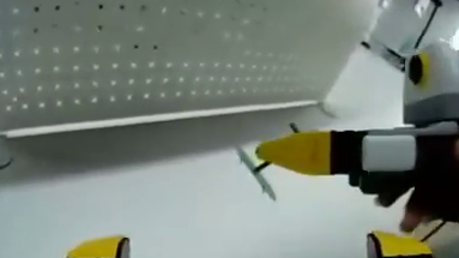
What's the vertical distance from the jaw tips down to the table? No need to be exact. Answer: The tool tip's height over the table is 16 cm.
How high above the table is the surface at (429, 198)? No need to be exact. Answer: Measured up from the table, the surface at (429, 198) is at 19 cm.
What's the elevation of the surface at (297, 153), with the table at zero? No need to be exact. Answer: Relative to the table, the height of the surface at (297, 153) is 19 cm.
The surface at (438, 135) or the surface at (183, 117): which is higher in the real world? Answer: Of the surface at (438, 135) and the surface at (183, 117), the surface at (438, 135) is higher.
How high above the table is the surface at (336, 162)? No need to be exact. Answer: Measured up from the table, the surface at (336, 162) is at 19 cm.
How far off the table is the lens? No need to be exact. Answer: The lens's height over the table is 27 cm.
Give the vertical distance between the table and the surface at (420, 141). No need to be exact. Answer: Relative to the table, the height of the surface at (420, 141) is 23 cm.
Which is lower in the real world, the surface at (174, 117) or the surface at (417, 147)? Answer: Of the surface at (174, 117) and the surface at (417, 147), the surface at (174, 117) is lower.
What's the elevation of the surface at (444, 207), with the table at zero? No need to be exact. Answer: Measured up from the table, the surface at (444, 207) is at 19 cm.
